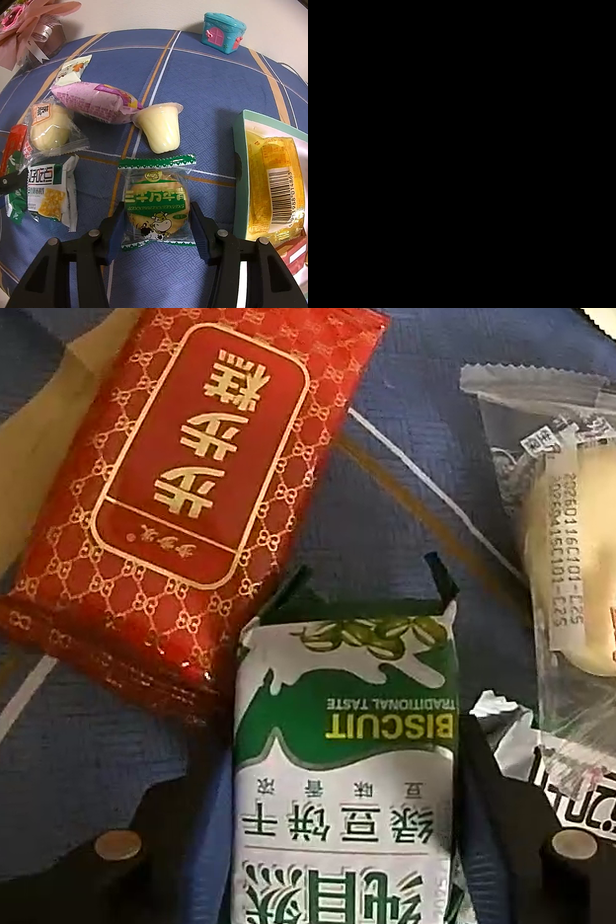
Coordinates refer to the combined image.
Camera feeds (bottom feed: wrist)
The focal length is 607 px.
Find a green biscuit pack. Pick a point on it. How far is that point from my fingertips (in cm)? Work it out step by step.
Where the fingertips would meet: at (336, 734), depth ≈ 13.1 cm
Green biscuit pack: at (346, 788), depth ≈ 10.1 cm
Ahead = object depth - fingertip depth = 10.1 - 13.1 = -3.0 cm
Right of the fingertips ≈ 0.2 cm
Down from the fingertips ≈ 0.2 cm
Straight-line distance = √(ahead² + right² + down²) = √((-3.0)² + 0.2² + 0.2²) = 3.0 cm
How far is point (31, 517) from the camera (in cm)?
12.1
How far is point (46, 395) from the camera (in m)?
0.13
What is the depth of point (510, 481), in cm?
13.7
